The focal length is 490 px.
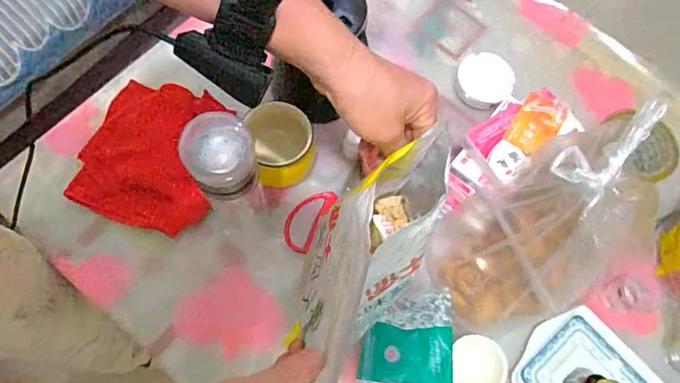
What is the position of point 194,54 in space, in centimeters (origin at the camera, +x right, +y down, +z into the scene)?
(-10.4, -9.8, 34.9)

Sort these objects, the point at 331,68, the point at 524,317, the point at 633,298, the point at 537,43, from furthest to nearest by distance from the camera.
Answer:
the point at 537,43
the point at 633,298
the point at 524,317
the point at 331,68

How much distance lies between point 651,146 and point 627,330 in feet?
0.780

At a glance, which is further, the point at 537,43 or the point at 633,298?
the point at 537,43

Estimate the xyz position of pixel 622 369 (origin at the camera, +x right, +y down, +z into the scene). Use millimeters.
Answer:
(348, 219, 600)

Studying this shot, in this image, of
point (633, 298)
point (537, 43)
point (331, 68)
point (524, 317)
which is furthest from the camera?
point (537, 43)

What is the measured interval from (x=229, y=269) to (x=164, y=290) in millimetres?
84

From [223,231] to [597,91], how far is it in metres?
0.593

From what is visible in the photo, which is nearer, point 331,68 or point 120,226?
point 331,68

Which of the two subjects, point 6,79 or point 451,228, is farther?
point 6,79

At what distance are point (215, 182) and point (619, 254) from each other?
0.510m

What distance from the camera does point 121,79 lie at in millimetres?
687

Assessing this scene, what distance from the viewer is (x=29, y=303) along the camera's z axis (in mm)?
582

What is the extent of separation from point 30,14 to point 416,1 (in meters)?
0.650

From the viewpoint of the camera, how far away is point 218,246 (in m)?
0.632

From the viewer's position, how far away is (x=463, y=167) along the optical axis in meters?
0.613

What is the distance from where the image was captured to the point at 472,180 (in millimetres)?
611

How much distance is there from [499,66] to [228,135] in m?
0.464

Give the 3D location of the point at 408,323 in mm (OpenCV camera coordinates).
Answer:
(75, 145, 535)

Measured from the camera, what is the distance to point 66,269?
1.987 ft

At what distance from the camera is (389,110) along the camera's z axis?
0.351 meters

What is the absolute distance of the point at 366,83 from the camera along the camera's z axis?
34.4cm

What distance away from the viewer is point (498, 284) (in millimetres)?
579
